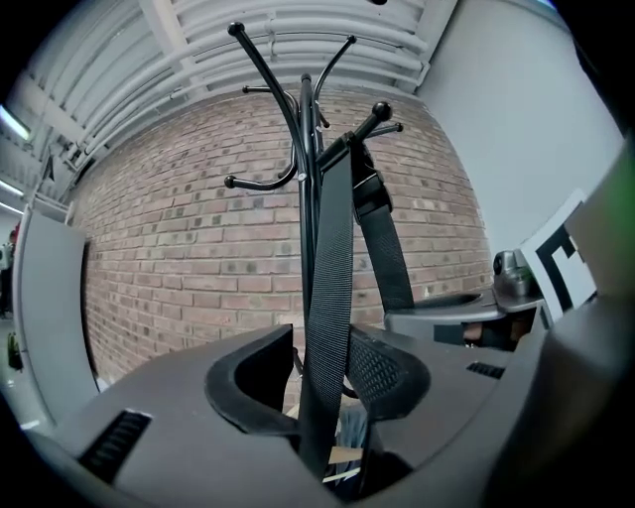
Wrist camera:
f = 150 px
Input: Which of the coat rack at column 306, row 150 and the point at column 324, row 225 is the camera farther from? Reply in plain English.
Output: From the camera's viewpoint, the farther of the coat rack at column 306, row 150 and the point at column 324, row 225 is the coat rack at column 306, row 150.
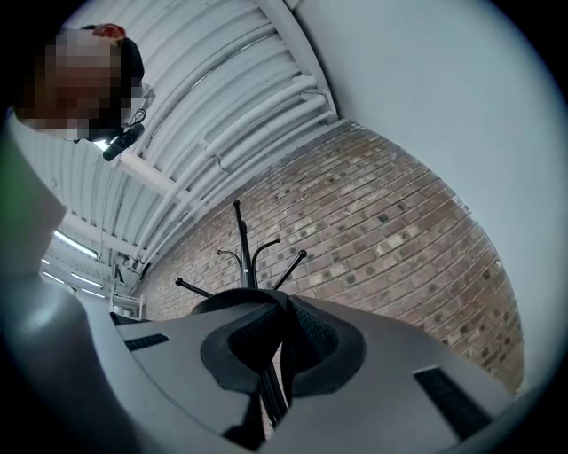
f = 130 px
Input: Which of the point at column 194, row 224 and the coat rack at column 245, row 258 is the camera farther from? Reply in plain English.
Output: From the camera's viewpoint, the farther of the point at column 194, row 224 and the coat rack at column 245, row 258 is the point at column 194, row 224.
